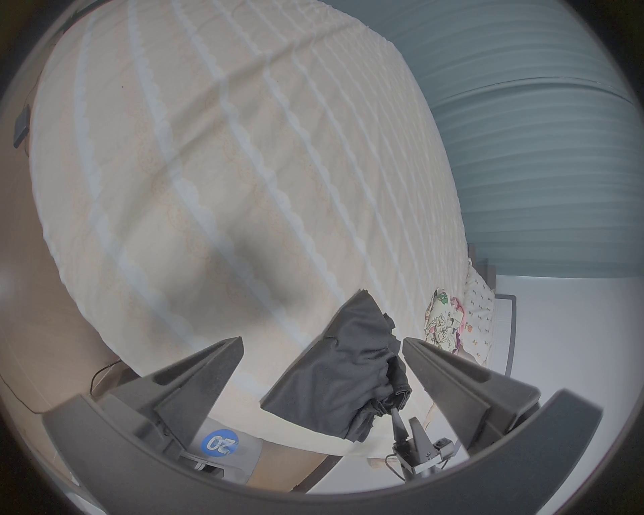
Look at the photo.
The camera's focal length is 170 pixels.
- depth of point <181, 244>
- About 4.7 inches.
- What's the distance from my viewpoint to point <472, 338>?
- About 33.2 inches.
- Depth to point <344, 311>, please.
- About 9.3 inches.
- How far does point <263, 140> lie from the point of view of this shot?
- About 6.4 inches.
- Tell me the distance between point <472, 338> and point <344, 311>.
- About 48.1 inches.
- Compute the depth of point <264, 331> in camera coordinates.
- About 6.6 inches.
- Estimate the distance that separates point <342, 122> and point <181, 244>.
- About 11.2 inches.
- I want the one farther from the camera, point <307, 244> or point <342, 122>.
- Point <342, 122>.
